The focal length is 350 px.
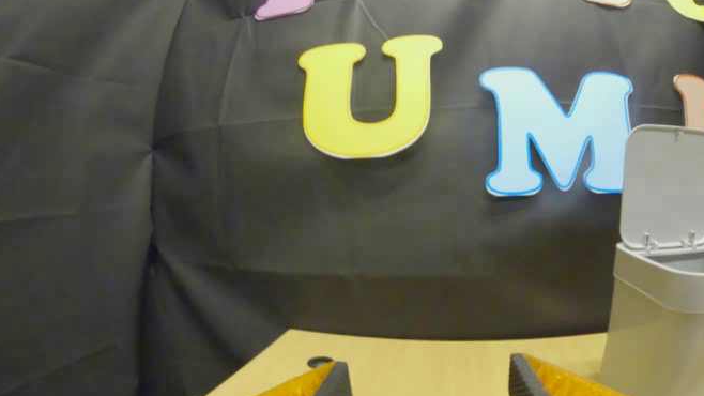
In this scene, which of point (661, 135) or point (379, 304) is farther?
point (379, 304)

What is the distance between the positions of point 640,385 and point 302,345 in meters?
0.699

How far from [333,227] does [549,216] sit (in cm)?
50.0

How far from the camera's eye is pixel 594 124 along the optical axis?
633 millimetres

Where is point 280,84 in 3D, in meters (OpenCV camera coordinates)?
(-0.197, -0.337, 0.847)

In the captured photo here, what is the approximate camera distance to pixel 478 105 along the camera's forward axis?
2.338 feet

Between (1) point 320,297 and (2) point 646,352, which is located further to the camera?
(1) point 320,297

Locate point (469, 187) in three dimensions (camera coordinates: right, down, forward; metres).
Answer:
(0.256, -0.027, 0.719)

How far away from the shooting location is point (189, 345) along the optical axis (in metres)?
0.951

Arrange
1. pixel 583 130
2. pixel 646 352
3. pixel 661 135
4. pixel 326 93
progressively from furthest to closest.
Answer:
pixel 326 93 → pixel 583 130 → pixel 661 135 → pixel 646 352

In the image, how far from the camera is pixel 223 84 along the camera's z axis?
2.957 ft

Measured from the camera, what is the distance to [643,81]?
59.4cm

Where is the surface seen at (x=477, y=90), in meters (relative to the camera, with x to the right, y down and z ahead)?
(0.278, -0.286, 0.714)

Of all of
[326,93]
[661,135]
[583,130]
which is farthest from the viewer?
[326,93]

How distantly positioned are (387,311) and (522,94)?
2.170ft

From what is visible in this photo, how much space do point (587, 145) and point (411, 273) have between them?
538 mm

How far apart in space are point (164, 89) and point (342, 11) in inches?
25.12

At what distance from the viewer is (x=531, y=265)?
2.228 ft

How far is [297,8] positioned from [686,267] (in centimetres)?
114.9

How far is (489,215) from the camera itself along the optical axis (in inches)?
27.82

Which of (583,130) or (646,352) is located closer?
(646,352)

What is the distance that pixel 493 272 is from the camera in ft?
2.308

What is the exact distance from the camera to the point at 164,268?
0.963 meters
